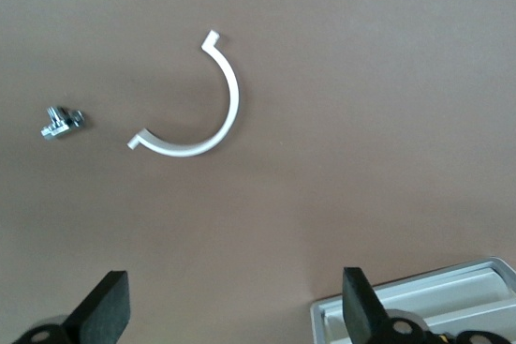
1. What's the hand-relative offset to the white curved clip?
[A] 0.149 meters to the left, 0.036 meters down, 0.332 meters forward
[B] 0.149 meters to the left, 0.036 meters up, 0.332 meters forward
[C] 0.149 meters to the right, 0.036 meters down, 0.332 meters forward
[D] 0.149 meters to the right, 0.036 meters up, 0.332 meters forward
[B] 0.149 meters to the left, 0.036 meters up, 0.332 meters forward
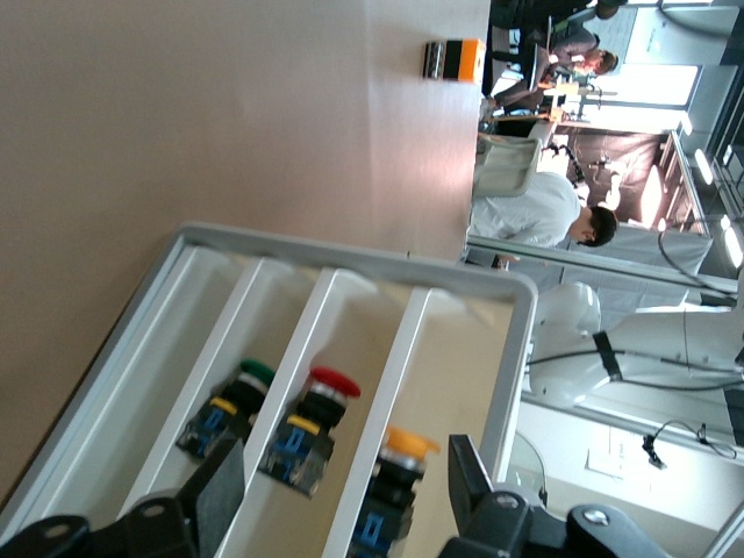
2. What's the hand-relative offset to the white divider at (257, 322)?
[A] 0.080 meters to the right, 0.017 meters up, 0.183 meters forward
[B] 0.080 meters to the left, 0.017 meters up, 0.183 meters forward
[B] 0.080 meters to the left, 0.017 meters up, 0.183 meters forward
